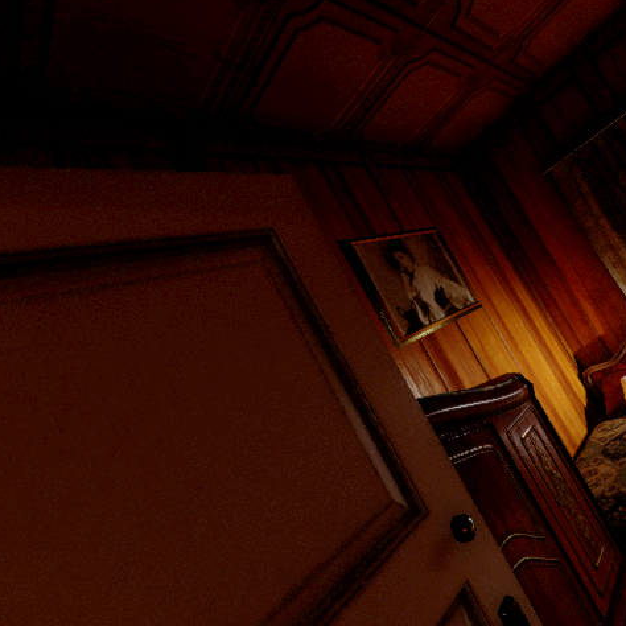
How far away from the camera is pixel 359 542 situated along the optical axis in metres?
0.71

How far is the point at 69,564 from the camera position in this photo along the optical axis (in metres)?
0.49

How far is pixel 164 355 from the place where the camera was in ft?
2.23

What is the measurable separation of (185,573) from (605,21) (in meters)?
3.91

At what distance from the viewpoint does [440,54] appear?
7.74 feet

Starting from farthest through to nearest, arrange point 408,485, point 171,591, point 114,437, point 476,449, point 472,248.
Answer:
point 472,248, point 476,449, point 408,485, point 114,437, point 171,591

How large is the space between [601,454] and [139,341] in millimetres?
2752

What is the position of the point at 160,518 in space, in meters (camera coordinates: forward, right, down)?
(0.56, -0.20, 0.28)

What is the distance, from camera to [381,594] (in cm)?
68

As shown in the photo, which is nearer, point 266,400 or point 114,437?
point 114,437

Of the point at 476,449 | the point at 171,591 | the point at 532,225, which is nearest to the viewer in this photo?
the point at 171,591

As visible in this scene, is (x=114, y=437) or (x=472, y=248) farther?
(x=472, y=248)

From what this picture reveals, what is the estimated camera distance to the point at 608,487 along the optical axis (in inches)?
77.4

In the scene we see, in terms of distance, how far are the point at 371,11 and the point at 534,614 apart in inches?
86.3

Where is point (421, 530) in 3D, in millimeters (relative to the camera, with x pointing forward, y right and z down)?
(789, 218, 434)

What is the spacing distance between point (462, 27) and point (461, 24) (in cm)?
3

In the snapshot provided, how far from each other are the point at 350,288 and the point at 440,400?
530 mm

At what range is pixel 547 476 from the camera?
1439mm

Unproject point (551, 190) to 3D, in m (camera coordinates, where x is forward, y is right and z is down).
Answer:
(3.33, 1.91, -0.96)

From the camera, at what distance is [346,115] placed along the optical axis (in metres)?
2.45

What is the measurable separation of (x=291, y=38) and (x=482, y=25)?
3.85 ft

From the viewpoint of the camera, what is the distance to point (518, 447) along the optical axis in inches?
55.9

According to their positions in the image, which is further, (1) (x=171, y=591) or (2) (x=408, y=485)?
(2) (x=408, y=485)
